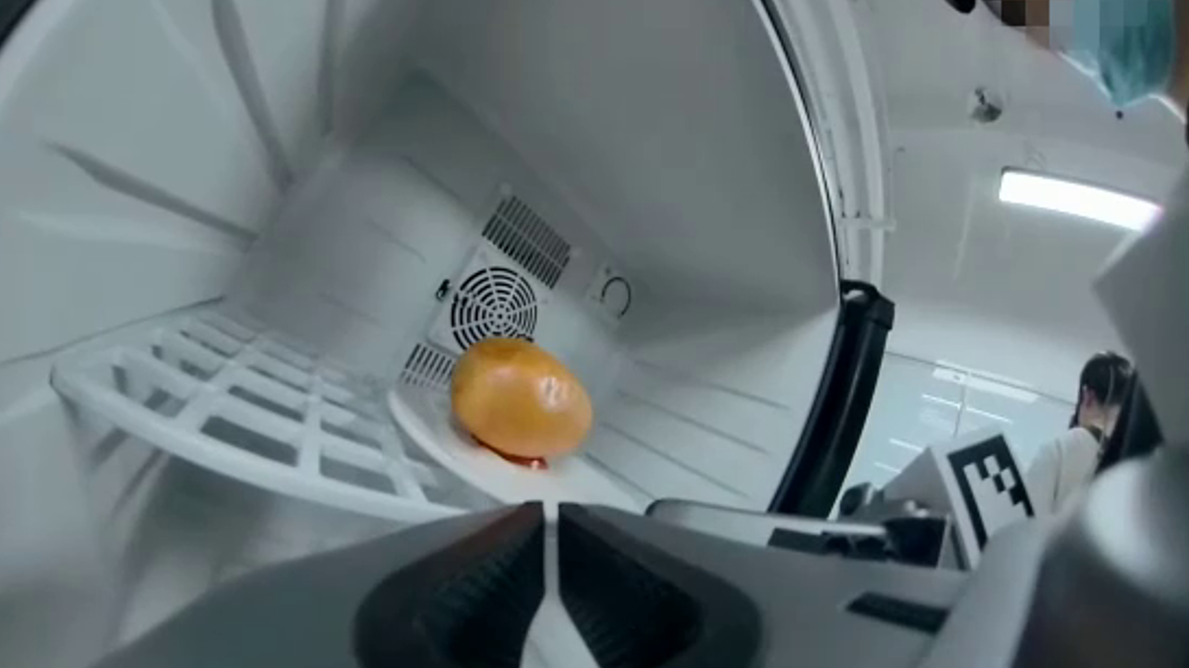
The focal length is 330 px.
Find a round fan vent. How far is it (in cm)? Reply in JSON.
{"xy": [496, 302], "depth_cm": 28.0}
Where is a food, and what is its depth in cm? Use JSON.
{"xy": [520, 402], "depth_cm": 16.5}
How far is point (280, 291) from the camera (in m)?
0.18
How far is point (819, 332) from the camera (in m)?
0.25
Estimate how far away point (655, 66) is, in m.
0.14
